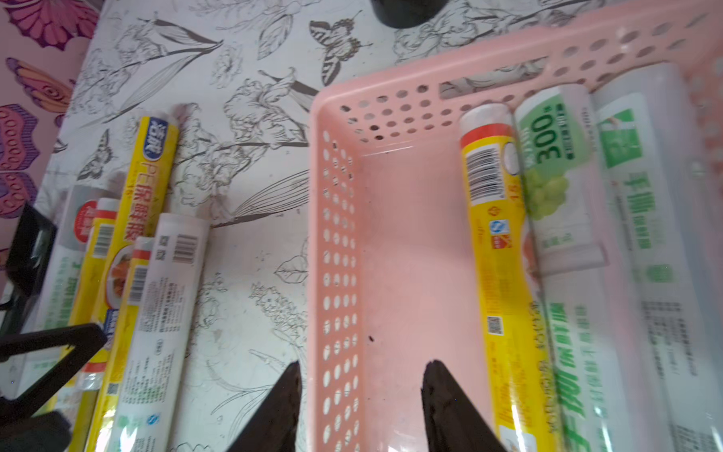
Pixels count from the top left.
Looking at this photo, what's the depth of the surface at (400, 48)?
287 mm
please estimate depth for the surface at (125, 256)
315 mm
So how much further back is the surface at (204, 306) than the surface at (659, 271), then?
155 mm
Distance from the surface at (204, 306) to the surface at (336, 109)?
250 mm
